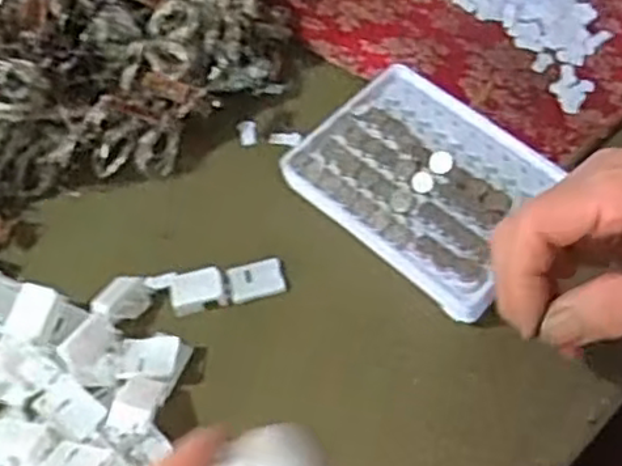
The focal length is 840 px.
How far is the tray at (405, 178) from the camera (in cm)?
44.2
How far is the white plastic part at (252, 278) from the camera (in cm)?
42.8
